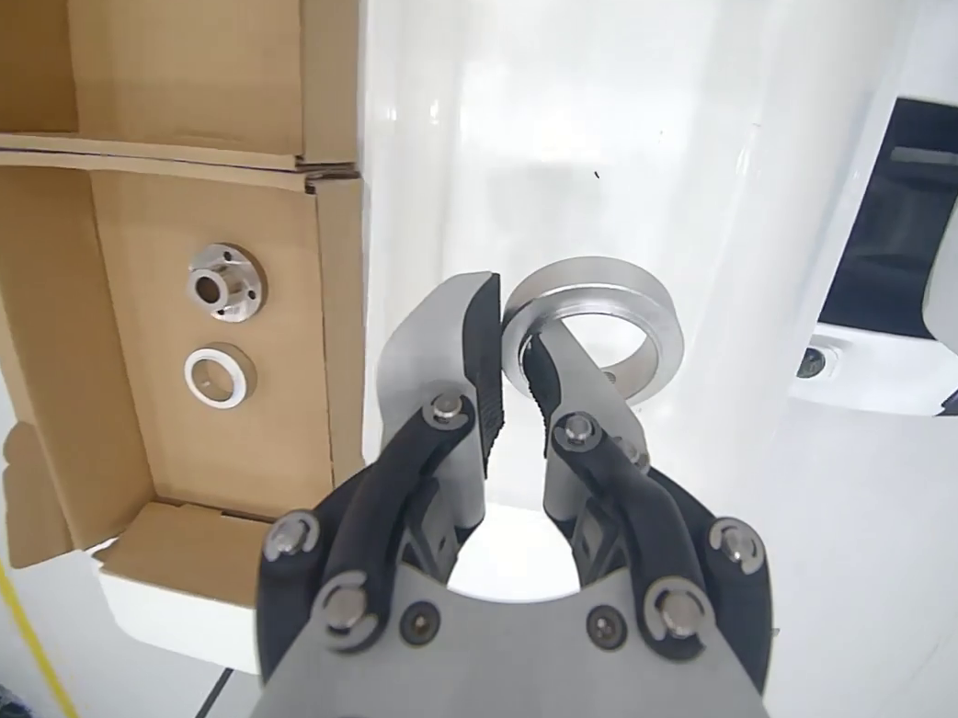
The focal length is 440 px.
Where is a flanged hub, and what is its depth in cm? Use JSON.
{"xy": [223, 282], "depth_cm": 28.5}
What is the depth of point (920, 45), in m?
0.51
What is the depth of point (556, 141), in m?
0.26
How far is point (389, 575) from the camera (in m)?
0.06
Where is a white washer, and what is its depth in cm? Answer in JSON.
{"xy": [220, 378], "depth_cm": 33.5}
